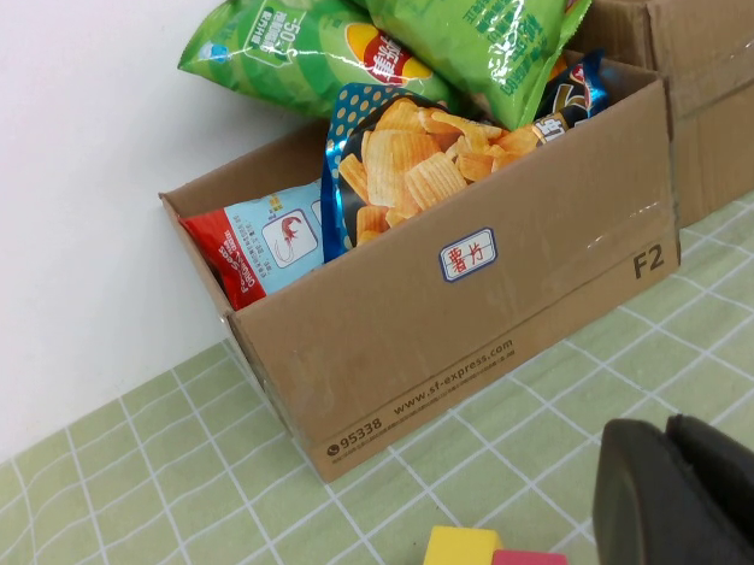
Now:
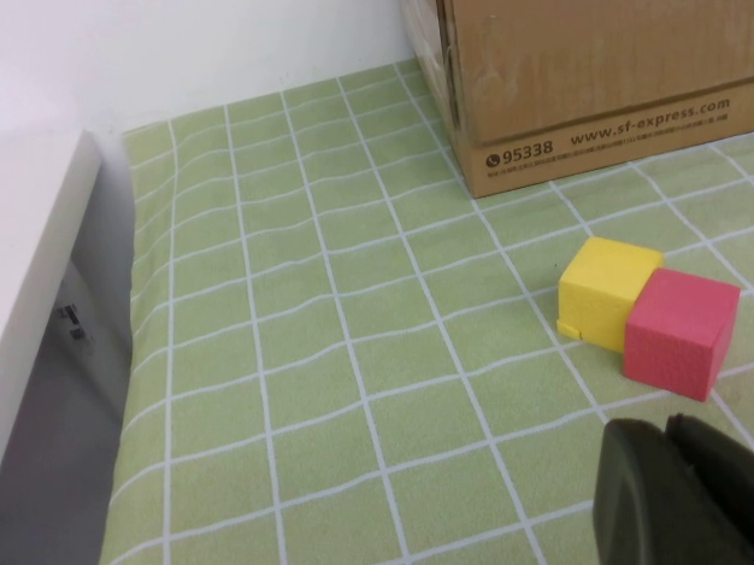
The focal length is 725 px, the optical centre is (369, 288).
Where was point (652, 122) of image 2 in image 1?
[455, 376]
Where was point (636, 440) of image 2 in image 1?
on the gripper
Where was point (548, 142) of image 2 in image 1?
[376, 420]
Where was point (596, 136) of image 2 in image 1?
[414, 402]
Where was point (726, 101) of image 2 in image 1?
[509, 341]
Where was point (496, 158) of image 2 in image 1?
[335, 447]
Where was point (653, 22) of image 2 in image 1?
[427, 312]
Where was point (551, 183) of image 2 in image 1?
[390, 449]
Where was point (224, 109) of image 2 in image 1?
[66, 432]
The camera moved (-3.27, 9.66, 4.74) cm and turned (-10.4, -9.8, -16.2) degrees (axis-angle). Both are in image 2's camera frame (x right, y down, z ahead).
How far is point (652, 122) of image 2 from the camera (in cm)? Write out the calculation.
In image 1: (455, 376)
Lens distortion: small
Corrected for the turn = (455, 376) rotated by (10.4, 9.8, 16.2) degrees = (572, 285)
Parallax in y = 285 - 122 = 163 px
Pixels from centre = 285 - 288 = -3 px
Depth = (focal length × move down - pixels from centre × move ahead) / parallax = (725 × 9.66 - (-3) × 4.74) / 163 = (7003.5 - (-14.22)) / 163 = 7017.72 / 163 = 43.1 cm
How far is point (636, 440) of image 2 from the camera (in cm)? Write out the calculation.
In image 1: it moves with the camera, so can't triangulate
Depth ≈ 10.1 cm
